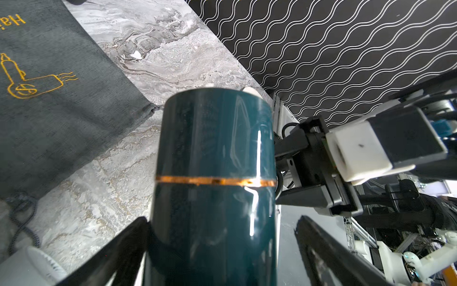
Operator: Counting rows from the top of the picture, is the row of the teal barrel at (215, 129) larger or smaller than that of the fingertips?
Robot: smaller
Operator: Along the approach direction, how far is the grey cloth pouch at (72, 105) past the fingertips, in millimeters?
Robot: 160 mm
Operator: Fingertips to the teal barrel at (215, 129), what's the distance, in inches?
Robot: 2.3 in
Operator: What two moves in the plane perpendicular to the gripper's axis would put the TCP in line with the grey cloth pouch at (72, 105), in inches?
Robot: 8.6 in to the left / 0.8 in up
